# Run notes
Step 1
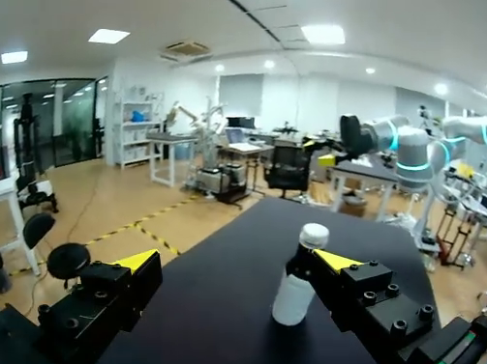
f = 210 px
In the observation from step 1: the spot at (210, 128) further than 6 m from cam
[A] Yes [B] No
B
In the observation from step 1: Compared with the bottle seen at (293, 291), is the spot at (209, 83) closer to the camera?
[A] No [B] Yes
A
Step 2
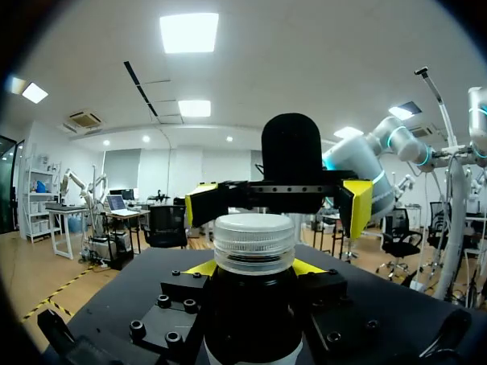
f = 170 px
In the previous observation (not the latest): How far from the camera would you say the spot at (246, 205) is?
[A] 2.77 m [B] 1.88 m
A
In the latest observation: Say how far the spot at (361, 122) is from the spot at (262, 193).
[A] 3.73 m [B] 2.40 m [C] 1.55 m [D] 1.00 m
A
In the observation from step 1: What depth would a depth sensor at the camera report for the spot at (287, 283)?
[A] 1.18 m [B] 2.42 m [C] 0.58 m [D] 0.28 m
D
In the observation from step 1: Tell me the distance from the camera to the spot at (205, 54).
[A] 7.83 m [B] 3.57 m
B
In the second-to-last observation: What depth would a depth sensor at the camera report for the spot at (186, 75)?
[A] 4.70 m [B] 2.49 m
A
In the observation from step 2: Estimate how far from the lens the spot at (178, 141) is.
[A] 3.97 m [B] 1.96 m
A
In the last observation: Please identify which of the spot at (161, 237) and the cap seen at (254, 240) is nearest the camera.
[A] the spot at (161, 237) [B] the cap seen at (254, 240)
B
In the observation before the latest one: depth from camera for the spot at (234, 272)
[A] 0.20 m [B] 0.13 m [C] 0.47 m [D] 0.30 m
C
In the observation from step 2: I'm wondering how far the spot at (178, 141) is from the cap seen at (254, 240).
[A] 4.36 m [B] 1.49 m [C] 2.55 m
A
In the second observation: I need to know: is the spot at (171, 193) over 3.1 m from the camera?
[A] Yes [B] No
A
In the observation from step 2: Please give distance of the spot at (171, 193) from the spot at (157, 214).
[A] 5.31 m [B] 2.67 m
B
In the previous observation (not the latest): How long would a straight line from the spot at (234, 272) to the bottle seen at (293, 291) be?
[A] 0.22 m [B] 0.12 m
A
